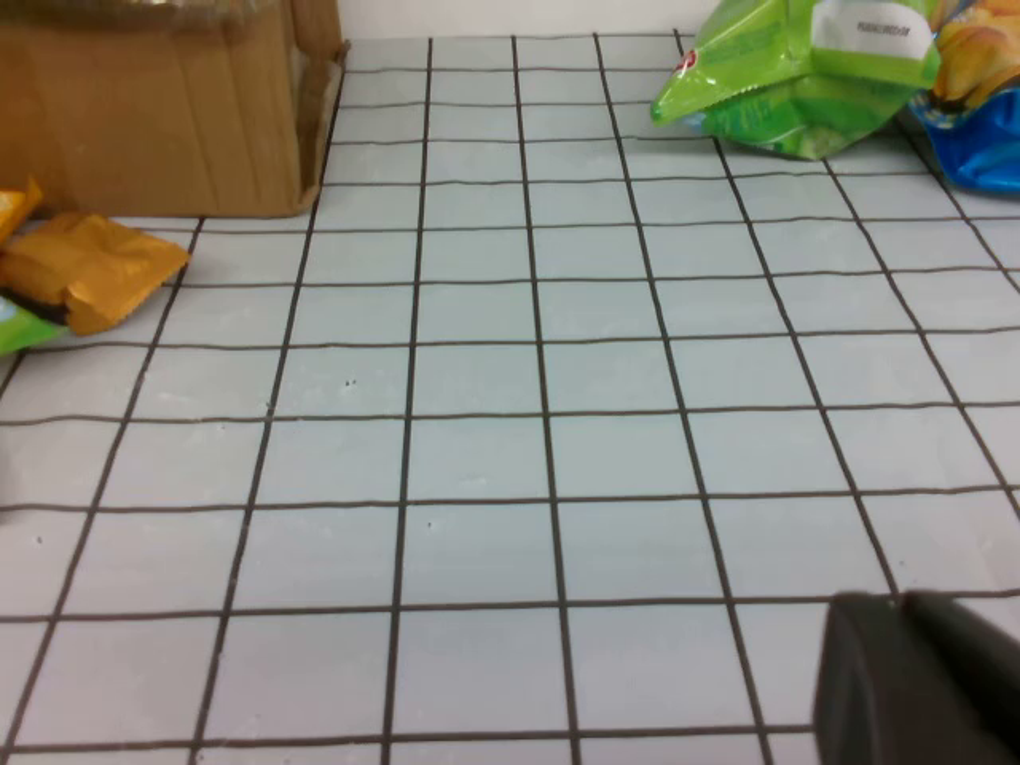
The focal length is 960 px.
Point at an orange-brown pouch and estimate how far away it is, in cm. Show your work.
Location: (88, 263)
Edges: (67, 324), (107, 219)
Size in the image = √((107 − 67)² + (324 − 219)²) = 112 px
Real size ≈ 4.6 cm
Depth = focal length × real size ÷ size in the image = 960 × 4.6 ÷ 112 = 39.4 cm
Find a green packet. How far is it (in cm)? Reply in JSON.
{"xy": [797, 72], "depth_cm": 44.1}
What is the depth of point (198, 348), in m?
0.372
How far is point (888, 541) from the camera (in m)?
0.316
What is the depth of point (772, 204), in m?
0.454
